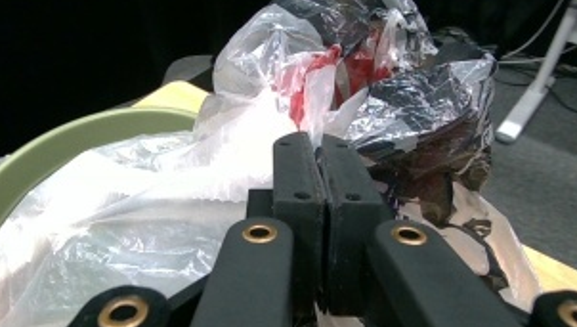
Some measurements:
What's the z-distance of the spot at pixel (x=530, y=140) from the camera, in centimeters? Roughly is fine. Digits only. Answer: 150
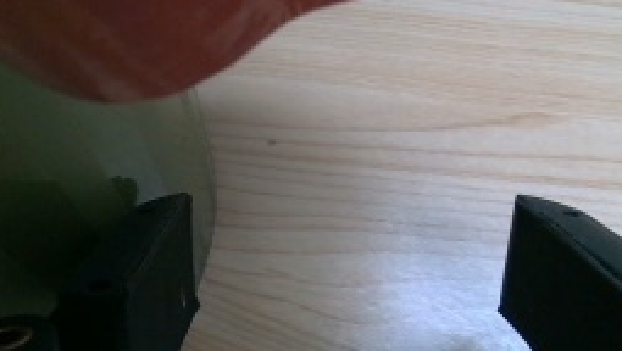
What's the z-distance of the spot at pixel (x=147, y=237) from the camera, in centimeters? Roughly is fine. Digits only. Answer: 8
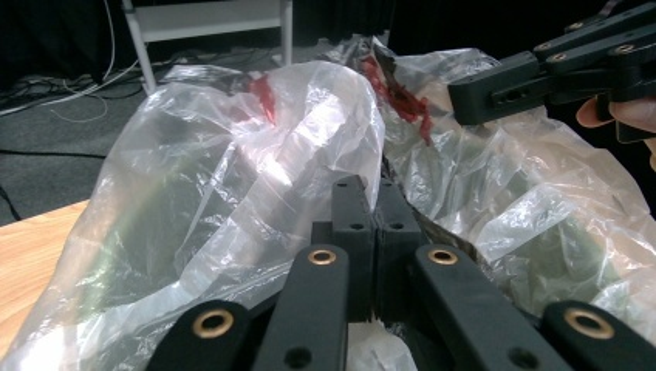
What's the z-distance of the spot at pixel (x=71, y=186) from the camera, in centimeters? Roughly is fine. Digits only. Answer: 119
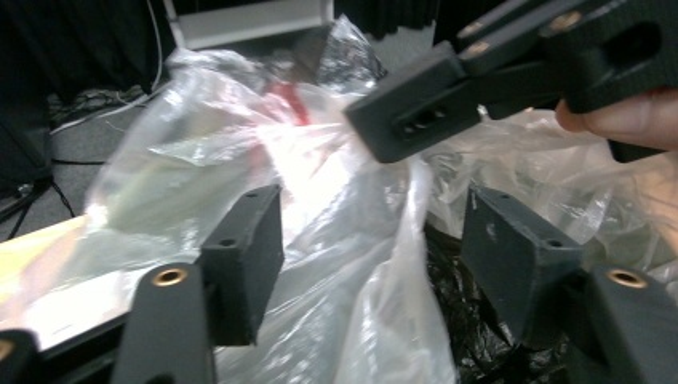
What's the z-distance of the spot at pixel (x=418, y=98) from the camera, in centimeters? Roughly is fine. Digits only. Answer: 10
